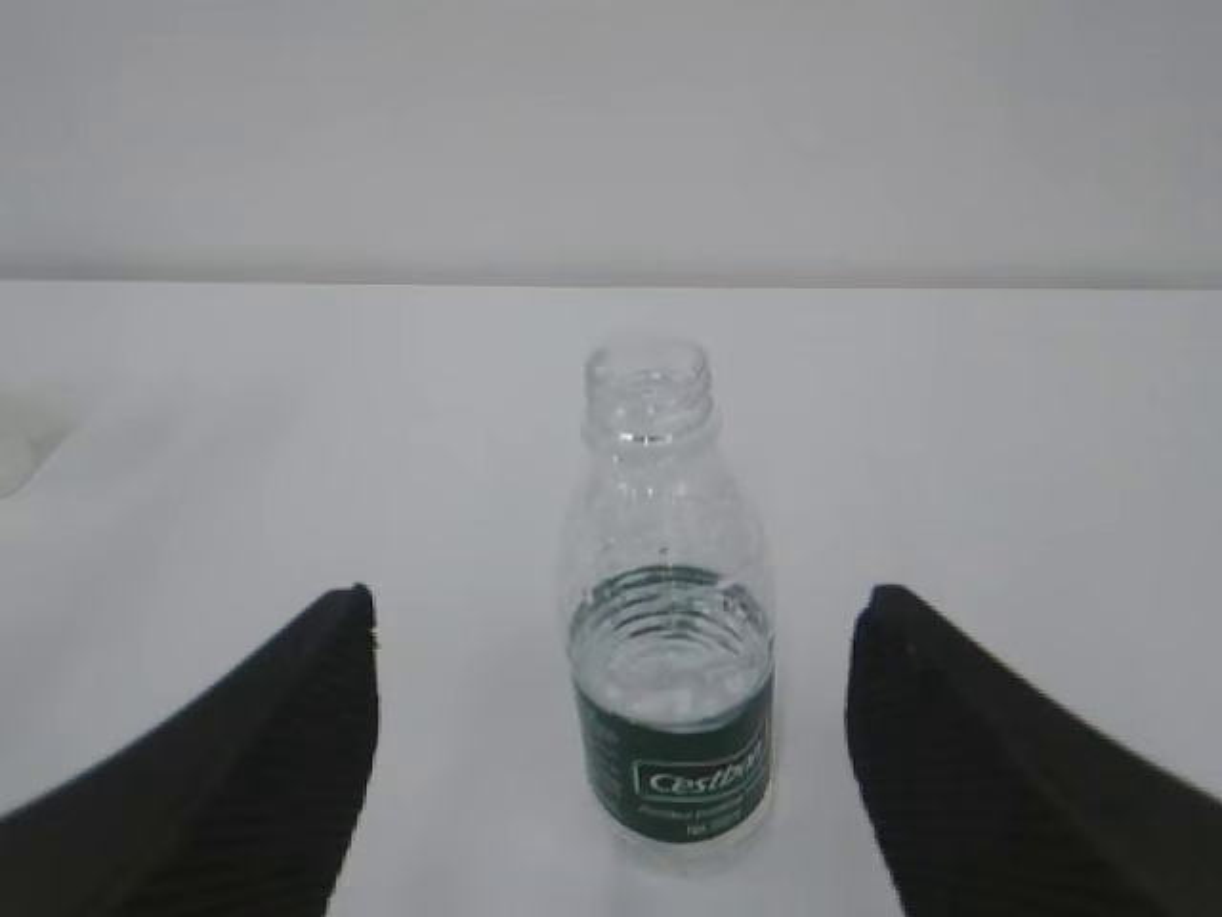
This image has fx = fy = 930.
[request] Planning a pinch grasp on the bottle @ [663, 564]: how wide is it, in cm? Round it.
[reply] The physical width of the bottle @ [663, 564] comes out to 6 cm.
